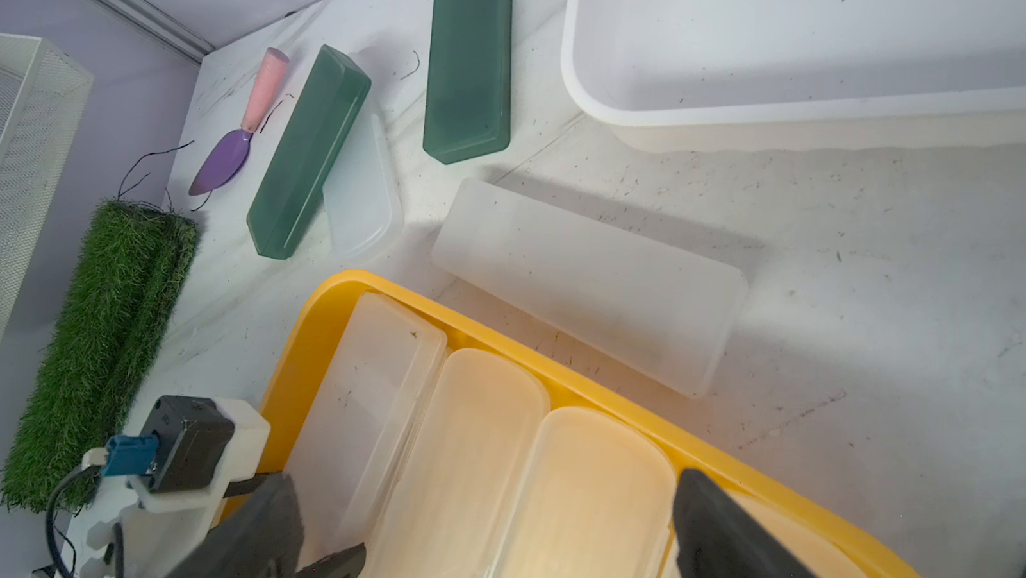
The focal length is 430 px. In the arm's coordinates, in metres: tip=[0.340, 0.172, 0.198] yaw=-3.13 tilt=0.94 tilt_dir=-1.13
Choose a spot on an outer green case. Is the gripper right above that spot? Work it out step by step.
Outer green case: pixel (471, 11)
Spot straight below the gripper: (632, 457)
Gap right in the picture: about -0.093 m
Gap up in the picture: about 0.319 m
Picture right, in the arm's axes = (cos(yaw), sin(yaw)) = (cos(-3.13), sin(-3.13)) = (-1.000, -0.012)
Picture up, in the arm's axes = (-sin(yaw), cos(yaw)) = (0.012, -1.000)
Move = gap right * picture right + gap up * picture up = -0.093 * (-1.000, -0.012) + 0.319 * (0.012, -1.000) = (0.097, -0.318) m
Goal = tip + move = (0.340, 0.172) + (0.097, -0.318) = (0.437, -0.146) m
Length of the move = sqrt(0.097^2 + (-0.318)^2) = 0.332 m
Lined up (within 0.02 m)? 0.332 >= 0.02, so no
